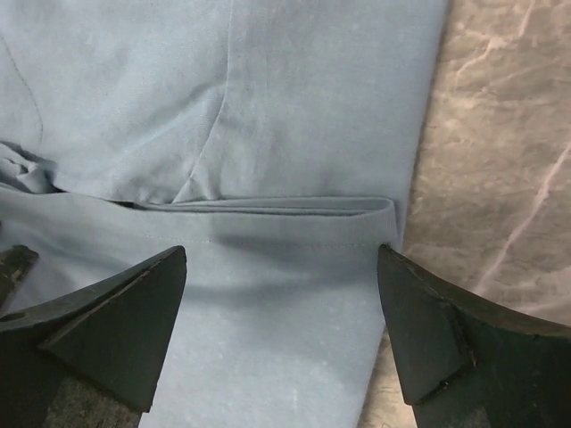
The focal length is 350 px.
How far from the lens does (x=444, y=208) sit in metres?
0.139

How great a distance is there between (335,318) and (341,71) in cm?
10.9

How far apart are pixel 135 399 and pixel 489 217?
13.7 centimetres

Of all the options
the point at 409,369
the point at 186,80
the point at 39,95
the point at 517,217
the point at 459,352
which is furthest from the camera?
the point at 39,95

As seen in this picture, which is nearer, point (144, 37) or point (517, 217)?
point (517, 217)

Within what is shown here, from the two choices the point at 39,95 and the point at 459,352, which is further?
the point at 39,95

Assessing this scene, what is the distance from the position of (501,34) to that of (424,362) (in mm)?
109

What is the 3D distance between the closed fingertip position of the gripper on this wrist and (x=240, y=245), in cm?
2.6

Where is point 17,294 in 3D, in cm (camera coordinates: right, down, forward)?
(-18.1, 5.4, 22.8)

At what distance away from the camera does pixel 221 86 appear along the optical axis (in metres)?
0.150

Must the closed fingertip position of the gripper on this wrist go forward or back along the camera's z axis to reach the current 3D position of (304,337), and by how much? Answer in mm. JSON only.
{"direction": "forward", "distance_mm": 24}

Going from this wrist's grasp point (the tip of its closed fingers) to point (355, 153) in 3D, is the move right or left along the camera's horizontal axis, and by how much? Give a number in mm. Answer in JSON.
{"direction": "right", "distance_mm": 31}

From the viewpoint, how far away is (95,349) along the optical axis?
0.082 m

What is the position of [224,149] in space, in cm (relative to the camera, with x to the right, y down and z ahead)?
(-3.0, -2.8, 15.6)

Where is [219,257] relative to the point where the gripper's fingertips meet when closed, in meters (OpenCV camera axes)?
(-0.031, 0.004, 0.023)

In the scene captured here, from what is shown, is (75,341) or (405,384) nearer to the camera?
(75,341)

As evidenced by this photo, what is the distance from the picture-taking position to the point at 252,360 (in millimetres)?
188

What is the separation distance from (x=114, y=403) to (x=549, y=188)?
6.08 inches

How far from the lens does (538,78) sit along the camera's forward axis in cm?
11.7

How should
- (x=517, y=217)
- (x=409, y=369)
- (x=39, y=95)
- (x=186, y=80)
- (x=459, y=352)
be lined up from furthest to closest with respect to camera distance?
(x=39, y=95) → (x=186, y=80) → (x=517, y=217) → (x=409, y=369) → (x=459, y=352)

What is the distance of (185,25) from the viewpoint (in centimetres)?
14.8

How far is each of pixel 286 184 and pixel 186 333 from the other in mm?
108

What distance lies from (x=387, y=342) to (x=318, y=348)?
0.110ft

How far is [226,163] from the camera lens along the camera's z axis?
15.8cm

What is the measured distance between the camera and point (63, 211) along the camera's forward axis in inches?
7.73

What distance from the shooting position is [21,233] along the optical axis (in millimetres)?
216

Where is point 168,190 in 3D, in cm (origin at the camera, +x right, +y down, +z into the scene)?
(-6.2, -1.1, 17.3)
